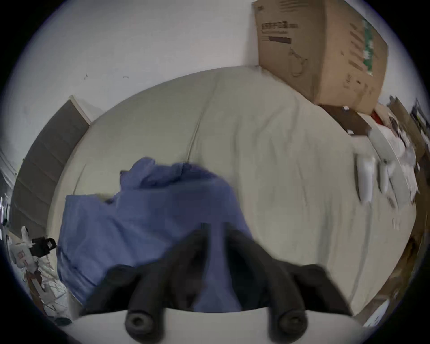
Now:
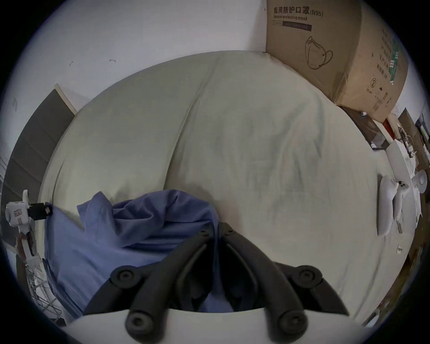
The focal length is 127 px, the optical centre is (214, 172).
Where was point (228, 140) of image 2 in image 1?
[227, 134]
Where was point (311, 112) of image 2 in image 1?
[289, 111]
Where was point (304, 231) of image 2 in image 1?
[280, 184]
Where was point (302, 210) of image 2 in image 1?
[277, 171]
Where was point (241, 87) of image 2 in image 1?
[236, 99]
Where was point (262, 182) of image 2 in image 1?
[249, 156]
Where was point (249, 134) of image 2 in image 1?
[240, 130]
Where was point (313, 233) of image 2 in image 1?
[287, 186]
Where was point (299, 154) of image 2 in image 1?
[275, 140]
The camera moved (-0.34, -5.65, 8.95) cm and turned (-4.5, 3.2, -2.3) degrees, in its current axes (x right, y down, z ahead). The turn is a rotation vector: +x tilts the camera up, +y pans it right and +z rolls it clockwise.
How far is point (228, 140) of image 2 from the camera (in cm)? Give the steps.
In image 1: (227, 134)
Lens distortion: small
Without the rotation = (227, 134) rotated by (4.5, -3.2, 2.3) degrees = (222, 123)
Disparity in y = 123 - 140 = -17 px
Pixels from centre = 123 - 172 = -49 px
Depth = (focal length * move down - pixels from centre * move ahead) / disparity = (127 * (-5.65) - (-49) * 8.95) / (-17) = (-717.55 - (-438.55)) / (-17) = -279 / (-17) = 16.4 cm
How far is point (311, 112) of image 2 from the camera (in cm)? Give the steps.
In image 1: (289, 111)
Lens distortion: too large to triangulate
Estimated depth ≈ 19.6 cm
